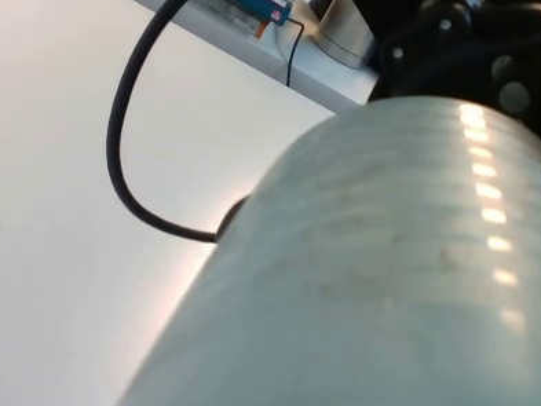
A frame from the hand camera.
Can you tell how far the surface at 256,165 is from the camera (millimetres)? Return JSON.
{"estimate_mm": 792}
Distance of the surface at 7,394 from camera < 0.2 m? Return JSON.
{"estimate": false}
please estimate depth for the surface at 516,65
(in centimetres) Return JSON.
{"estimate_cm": 18.3}
